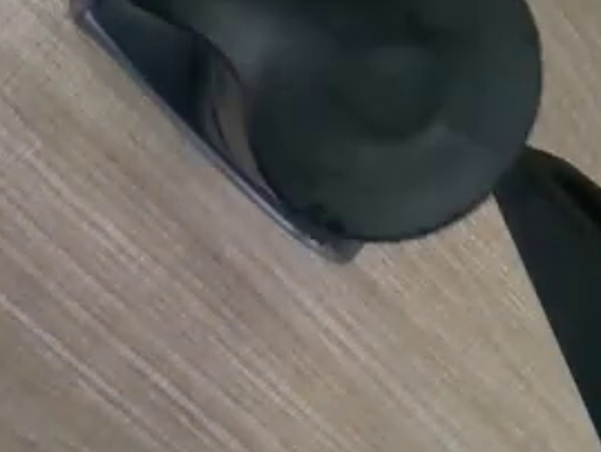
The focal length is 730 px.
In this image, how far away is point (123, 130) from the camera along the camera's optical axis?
20.1cm

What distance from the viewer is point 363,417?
25.0cm

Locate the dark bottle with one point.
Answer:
[331, 66]

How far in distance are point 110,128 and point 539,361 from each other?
6.45 inches

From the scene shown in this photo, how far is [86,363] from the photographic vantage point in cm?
21.5

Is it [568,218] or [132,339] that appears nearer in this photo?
[568,218]

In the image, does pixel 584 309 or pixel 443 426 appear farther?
pixel 443 426

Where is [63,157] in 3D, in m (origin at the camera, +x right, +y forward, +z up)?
(-0.066, 0.197, 0.019)

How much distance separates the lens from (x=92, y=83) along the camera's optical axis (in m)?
0.194

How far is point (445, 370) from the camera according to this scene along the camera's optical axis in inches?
10.07

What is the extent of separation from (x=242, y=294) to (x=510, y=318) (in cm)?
9.1

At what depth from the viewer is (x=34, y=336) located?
0.208 m

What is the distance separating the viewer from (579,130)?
0.248 m

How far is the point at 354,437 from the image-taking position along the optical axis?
9.89 inches

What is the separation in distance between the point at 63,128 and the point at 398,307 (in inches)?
4.70

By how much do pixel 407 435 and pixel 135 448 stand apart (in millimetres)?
92

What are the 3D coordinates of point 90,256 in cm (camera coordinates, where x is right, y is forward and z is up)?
(-6.1, 20.7, -0.9)
